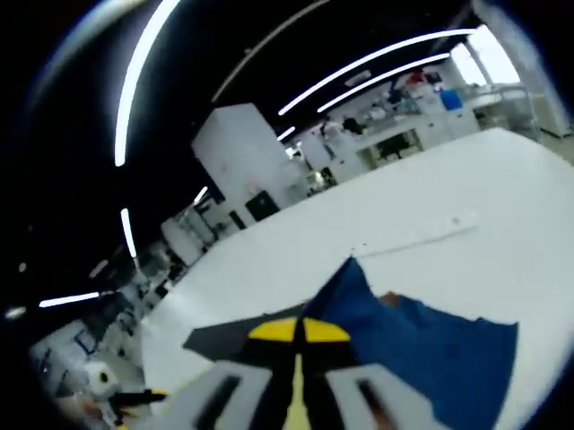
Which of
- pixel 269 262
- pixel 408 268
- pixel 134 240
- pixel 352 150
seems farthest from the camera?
pixel 134 240

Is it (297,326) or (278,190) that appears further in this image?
(278,190)

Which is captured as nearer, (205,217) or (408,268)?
(408,268)

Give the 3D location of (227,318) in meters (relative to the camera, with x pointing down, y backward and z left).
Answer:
(0.235, -0.446, 0.184)

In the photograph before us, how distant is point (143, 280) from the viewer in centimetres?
388.0

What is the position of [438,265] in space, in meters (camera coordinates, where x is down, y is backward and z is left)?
(0.052, -0.221, -0.215)

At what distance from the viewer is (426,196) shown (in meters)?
0.382

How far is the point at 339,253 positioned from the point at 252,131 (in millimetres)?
3008

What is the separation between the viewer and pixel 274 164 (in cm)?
291.6

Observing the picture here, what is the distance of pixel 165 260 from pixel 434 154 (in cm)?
606.1

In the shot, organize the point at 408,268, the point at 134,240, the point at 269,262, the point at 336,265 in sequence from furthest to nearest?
the point at 134,240 > the point at 269,262 > the point at 336,265 > the point at 408,268

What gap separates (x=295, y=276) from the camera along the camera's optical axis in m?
0.450

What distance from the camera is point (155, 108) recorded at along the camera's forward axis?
1.787 m

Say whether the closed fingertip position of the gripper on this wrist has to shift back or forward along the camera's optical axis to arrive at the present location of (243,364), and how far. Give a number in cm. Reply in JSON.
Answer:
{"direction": "back", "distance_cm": 6.9}

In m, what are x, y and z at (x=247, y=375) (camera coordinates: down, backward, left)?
(0.052, -0.052, 0.017)

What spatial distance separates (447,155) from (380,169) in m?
0.346

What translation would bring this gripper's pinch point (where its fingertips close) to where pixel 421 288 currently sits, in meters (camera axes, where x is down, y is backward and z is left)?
(0.025, -0.086, -0.165)

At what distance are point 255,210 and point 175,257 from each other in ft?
12.358

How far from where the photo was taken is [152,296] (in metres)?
3.671

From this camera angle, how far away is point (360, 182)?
796mm

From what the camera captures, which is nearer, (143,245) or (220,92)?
(220,92)

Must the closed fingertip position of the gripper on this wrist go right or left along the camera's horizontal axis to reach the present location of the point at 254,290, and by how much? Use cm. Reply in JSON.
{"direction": "left", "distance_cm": 12.8}

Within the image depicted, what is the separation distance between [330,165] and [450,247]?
215.3cm

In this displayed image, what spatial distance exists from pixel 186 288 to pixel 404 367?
4.000 feet

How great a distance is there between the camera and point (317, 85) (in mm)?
3665

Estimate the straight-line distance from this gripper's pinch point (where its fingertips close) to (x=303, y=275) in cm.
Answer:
30.7

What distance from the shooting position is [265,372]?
2.14 inches
